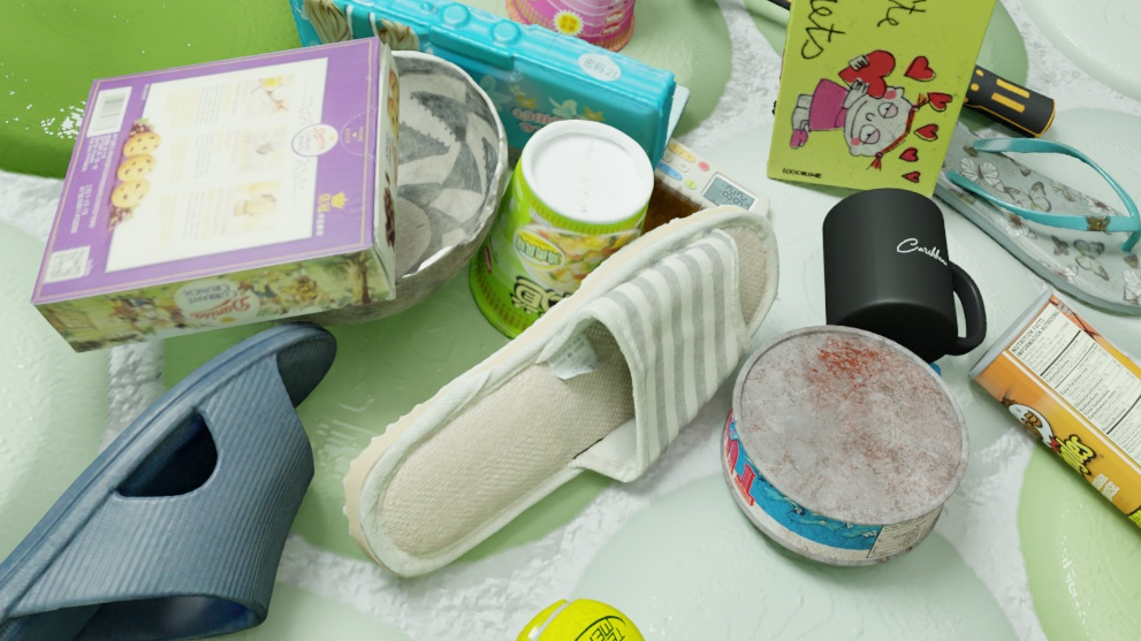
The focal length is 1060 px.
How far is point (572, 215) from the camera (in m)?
0.543
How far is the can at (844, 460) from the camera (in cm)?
58.4
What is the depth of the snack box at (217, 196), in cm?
50.0
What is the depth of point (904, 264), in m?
0.625
